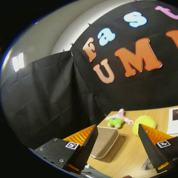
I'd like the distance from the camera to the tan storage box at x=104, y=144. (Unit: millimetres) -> 322 millimetres
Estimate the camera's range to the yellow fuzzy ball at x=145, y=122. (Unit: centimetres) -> 36.4 centimetres
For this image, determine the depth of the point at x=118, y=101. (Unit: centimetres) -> 95.7 centimetres
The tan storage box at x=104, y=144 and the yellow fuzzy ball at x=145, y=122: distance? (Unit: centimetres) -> 29.1 centimetres
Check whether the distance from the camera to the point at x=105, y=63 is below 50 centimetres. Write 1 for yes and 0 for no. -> 0
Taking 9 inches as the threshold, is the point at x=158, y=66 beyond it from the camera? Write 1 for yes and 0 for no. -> 1
